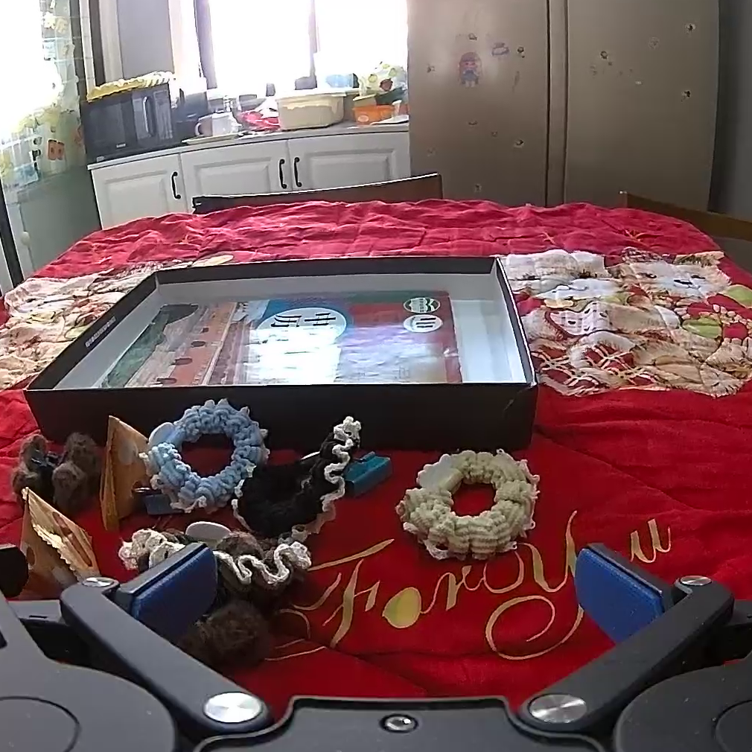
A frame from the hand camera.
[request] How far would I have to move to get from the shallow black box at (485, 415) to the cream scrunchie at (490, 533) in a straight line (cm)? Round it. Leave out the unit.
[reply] 8
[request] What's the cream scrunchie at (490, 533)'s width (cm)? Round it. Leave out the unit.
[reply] 6
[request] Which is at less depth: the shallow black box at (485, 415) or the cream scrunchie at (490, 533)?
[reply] cream scrunchie
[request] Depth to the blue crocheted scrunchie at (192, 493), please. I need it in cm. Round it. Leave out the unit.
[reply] 25
